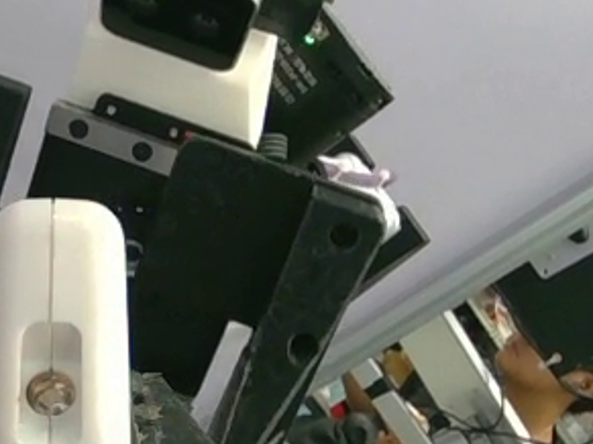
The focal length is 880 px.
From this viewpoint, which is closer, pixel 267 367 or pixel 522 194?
pixel 267 367

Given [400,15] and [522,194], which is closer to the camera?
[400,15]

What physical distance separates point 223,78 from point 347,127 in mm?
76

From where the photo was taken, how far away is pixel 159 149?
0.260 meters

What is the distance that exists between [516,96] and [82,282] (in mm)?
858

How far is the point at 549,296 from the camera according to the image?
1108 mm

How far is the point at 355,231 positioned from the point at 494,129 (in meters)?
0.700

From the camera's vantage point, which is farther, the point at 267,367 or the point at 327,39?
the point at 327,39

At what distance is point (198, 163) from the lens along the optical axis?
25.1cm

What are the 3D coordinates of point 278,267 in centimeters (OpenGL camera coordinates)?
(-0.6, -1.3, -26.1)

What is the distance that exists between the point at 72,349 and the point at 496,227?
2.919ft

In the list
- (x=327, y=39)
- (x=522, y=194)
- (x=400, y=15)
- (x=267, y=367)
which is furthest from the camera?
(x=522, y=194)

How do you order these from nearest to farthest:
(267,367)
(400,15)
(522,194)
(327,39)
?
(267,367), (327,39), (400,15), (522,194)

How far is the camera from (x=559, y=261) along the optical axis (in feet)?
3.649

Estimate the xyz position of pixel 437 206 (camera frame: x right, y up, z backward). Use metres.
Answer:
(0.133, 0.014, -0.937)

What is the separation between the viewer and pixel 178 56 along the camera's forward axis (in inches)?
10.10

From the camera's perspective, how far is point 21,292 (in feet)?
0.312

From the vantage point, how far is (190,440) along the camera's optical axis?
10.3cm

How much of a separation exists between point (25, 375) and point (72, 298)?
1.0 cm

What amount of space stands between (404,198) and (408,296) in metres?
0.104

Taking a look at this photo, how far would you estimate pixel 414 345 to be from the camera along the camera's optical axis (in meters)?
1.115

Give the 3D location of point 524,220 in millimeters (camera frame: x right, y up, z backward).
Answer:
(217, -1, -951)

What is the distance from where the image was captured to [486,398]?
3.567ft
